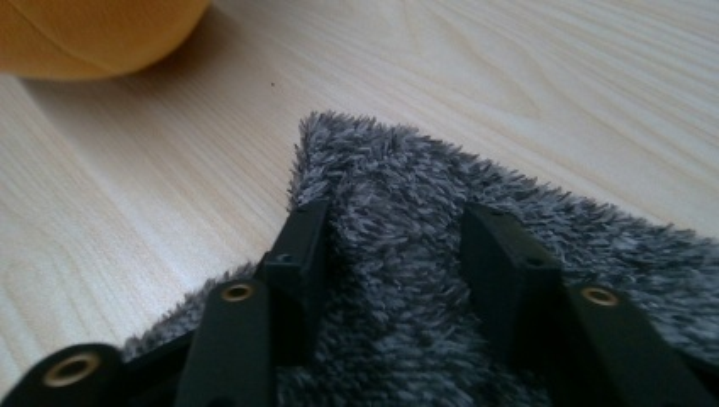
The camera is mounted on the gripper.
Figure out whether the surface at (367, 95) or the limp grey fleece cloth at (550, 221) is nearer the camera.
The limp grey fleece cloth at (550, 221)
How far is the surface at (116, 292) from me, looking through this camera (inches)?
~4.5 inches
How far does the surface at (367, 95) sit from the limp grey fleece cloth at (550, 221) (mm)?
~84 millimeters
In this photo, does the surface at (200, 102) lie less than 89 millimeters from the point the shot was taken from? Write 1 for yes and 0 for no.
0
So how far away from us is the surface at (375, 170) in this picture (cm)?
~10.7 centimeters
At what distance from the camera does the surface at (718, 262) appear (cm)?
~8.8 centimeters
